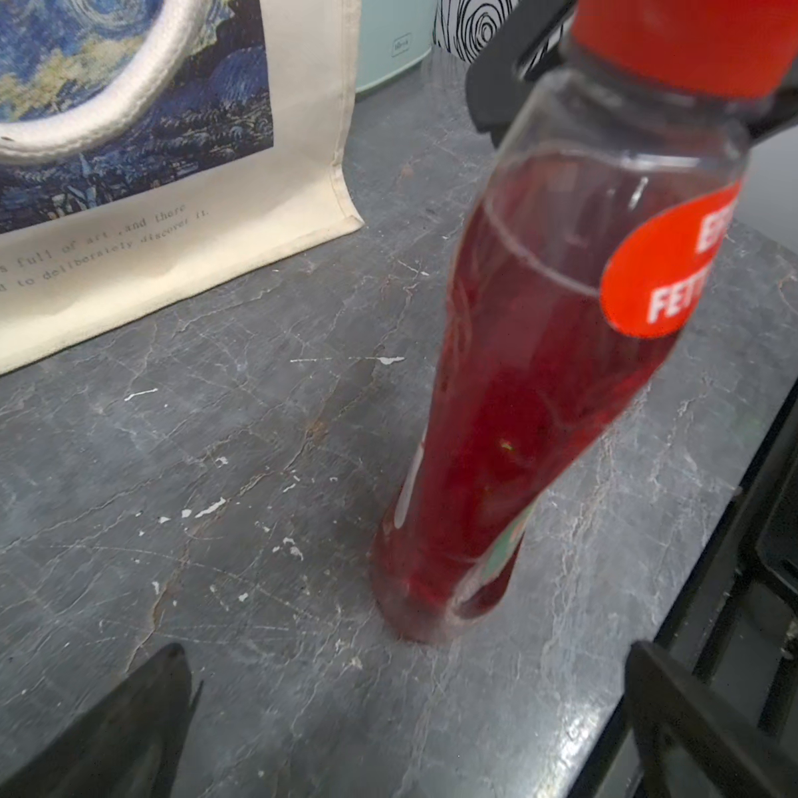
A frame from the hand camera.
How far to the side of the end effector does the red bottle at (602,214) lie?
0.028 meters right

